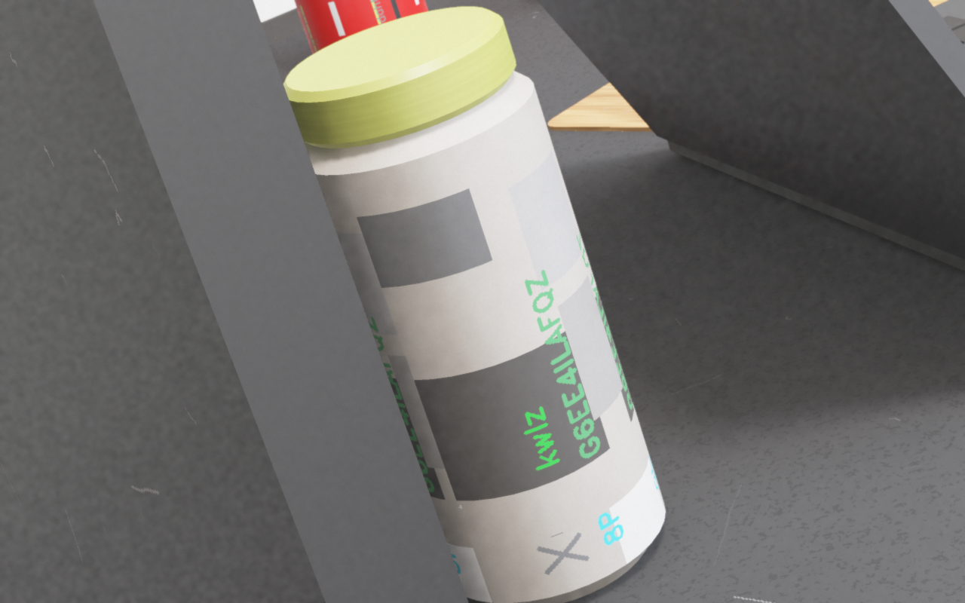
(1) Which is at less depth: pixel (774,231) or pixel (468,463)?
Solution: That would be pixel (468,463).
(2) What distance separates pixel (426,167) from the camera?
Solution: Around 20 in.
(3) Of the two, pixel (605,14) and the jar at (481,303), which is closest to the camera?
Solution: The jar at (481,303), I think.
